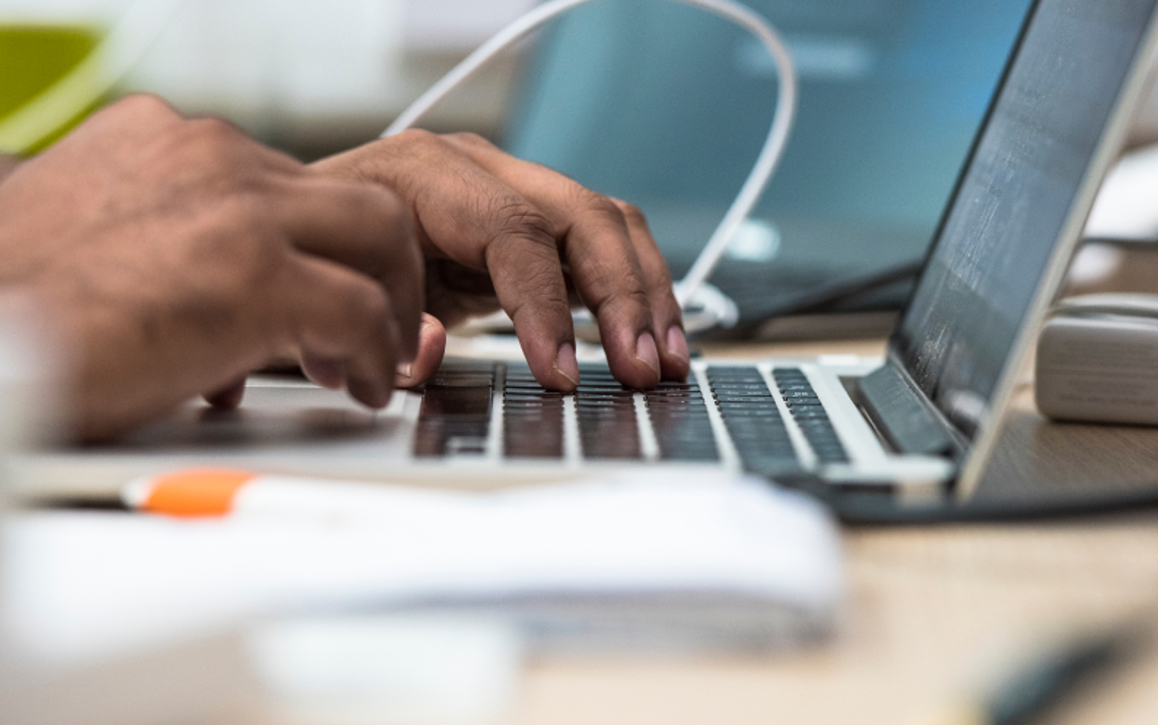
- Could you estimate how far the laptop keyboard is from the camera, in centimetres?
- about 44.8 cm
